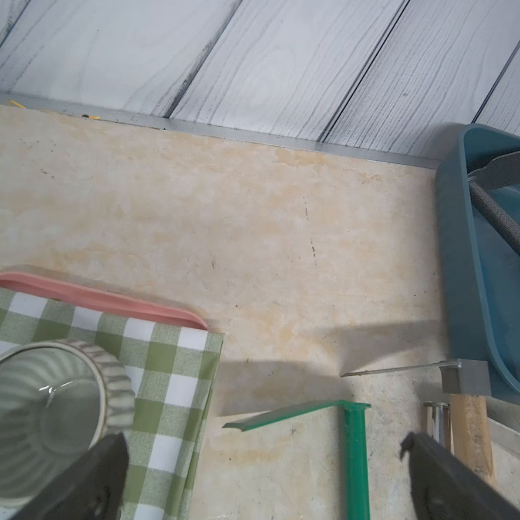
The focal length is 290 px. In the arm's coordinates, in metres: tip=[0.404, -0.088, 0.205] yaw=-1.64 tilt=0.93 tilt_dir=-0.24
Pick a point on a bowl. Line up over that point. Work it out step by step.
Bowl: at (51, 396)
Spot straight below the gripper: (210, 430)
Gap right in the picture ≈ -0.134 m
Gap up in the picture ≈ 0.025 m
Picture right, in the arm's axes = (cos(yaw), sin(yaw)) = (cos(-1.64), sin(-1.64)) = (-0.069, -0.998)
Picture up, in the arm's axes = (-sin(yaw), cos(yaw)) = (0.998, -0.069)
Move = gap right · picture right + gap up · picture up = -0.134 · (-0.069, -0.998) + 0.025 · (0.998, -0.069) = (0.034, 0.132) m
Target = tip + move = (0.404, -0.088) + (0.034, 0.132) = (0.438, 0.044) m
Distance to move = √(0.034² + 0.132²) = 0.136 m
Already lined up (within 0.02 m)? 0.136 ≥ 0.02, so no
